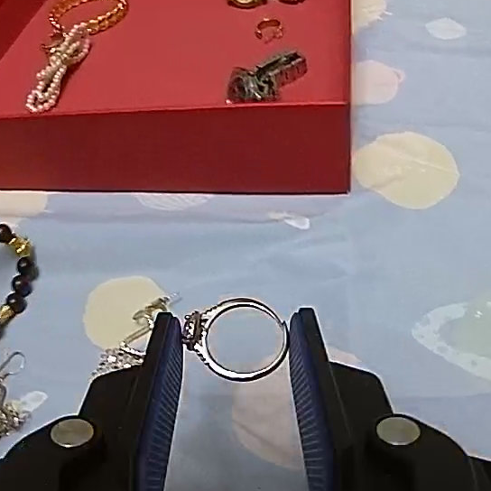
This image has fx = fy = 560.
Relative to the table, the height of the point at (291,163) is 2 centimetres.
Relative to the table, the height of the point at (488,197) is 0 centimetres.
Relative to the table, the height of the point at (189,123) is 4 centimetres.
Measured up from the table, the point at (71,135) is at 4 centimetres.
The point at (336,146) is 3 centimetres above the table.
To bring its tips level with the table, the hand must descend 6 centimetres.
